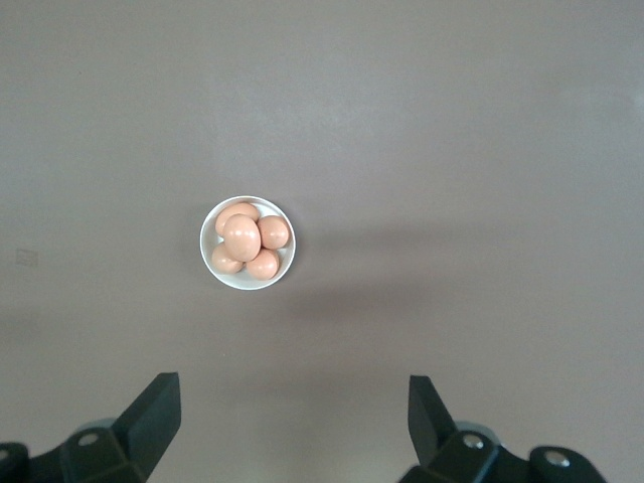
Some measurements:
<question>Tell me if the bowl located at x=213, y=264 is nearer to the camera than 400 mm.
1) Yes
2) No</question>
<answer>2)</answer>
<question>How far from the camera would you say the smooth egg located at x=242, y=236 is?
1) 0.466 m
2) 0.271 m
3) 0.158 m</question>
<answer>1)</answer>
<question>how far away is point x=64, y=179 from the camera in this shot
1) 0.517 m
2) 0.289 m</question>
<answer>1)</answer>
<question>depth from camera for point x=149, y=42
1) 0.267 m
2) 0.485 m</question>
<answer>2)</answer>
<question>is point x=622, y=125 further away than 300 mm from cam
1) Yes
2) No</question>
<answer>1)</answer>
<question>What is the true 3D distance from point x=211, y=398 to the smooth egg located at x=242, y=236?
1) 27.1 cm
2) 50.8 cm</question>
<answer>1)</answer>
